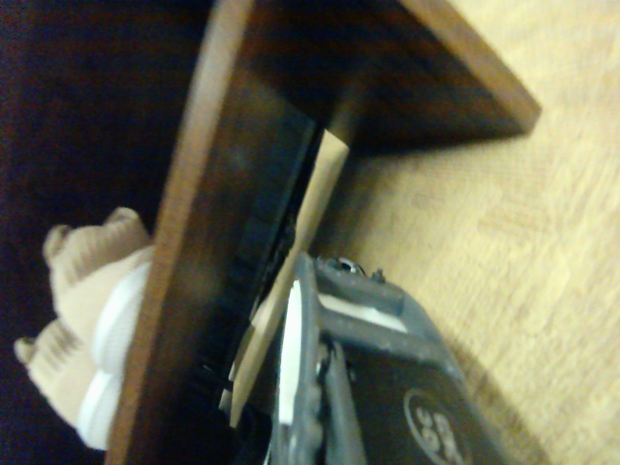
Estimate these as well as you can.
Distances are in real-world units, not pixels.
<question>Find the distance between the spot at (369,189) and the spot at (211,132).</question>
<answer>Going straight from the spot at (369,189) to the spot at (211,132) covers 18.7 cm.</answer>
<question>Find the distance between the spot at (494,236) and the spot at (573,326).</question>
<answer>Going straight from the spot at (494,236) to the spot at (573,326) covers 4.2 cm.</answer>
<question>Find the distance between the spot at (565,187) and the spot at (508,430).</question>
<answer>Going straight from the spot at (565,187) to the spot at (508,430) covers 7.8 cm.</answer>
<question>I wonder if the spot at (369,189) is further away from the camera than the spot at (521,236). Return a boolean.</question>
<answer>true</answer>
<question>Looking at this photo, what's the depth of the spot at (508,430)?</question>
<answer>From where the picture was taken, the spot at (508,430) is about 8.2 cm away.</answer>
<question>Between the spot at (573,326) and the spot at (494,236), which is further from where the shot was taken?</question>
<answer>Depth comparison of the spot at (494,236) and the spot at (573,326): the farther is the spot at (494,236).</answer>
<question>i need the depth for the spot at (565,187)</question>
<answer>The picture puts the spot at (565,187) at a depth of 9.5 cm.</answer>
